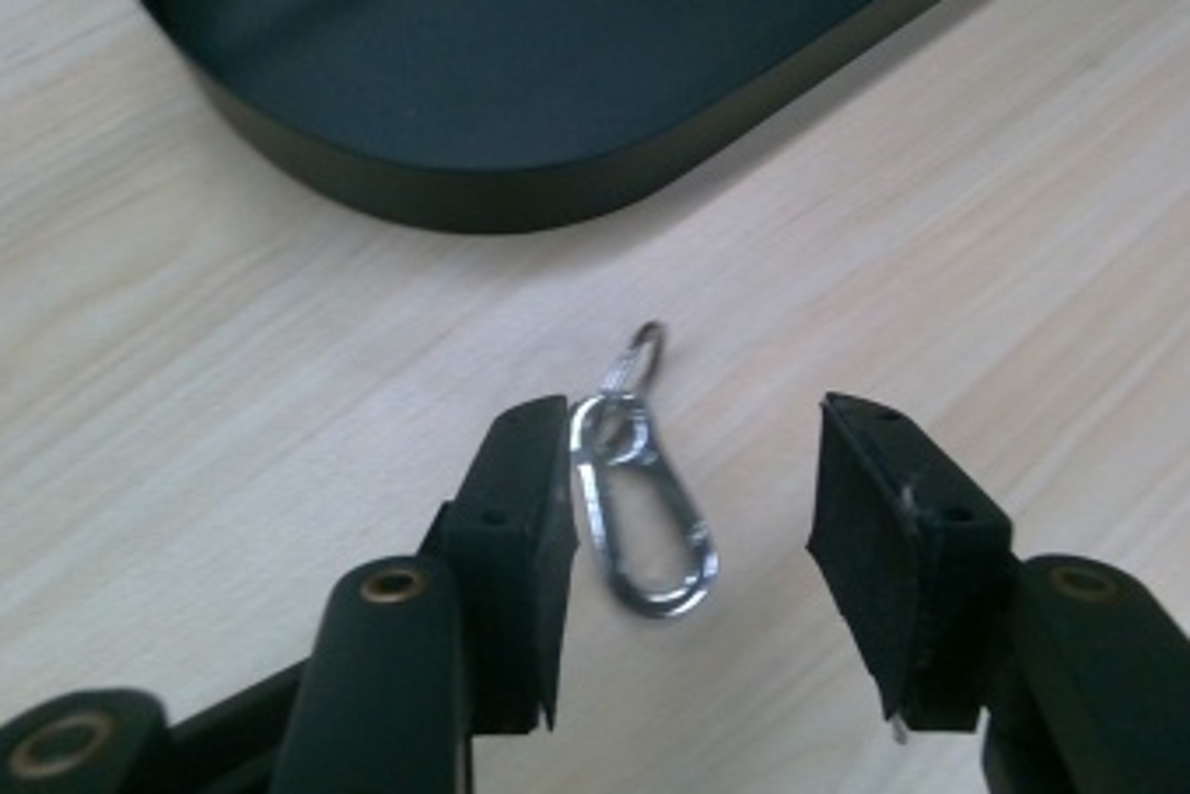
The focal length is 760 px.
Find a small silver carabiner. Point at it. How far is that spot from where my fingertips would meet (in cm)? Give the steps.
Where the fingertips would meet: at (688, 460), depth ≈ 11.4 cm
Small silver carabiner: at (614, 438), depth ≈ 16.5 cm
Ahead = object depth - fingertip depth = 16.5 - 11.4 = 5.1 cm
Right of the fingertips ≈ -1.2 cm
Down from the fingertips ≈ -0.1 cm
Total distance = √(ahead² + right² + down²) = √(5.1² + (-1.2)² + (-0.1)²) = 5.2 cm
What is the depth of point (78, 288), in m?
0.158
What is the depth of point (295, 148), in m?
0.150
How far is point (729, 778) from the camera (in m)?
0.155
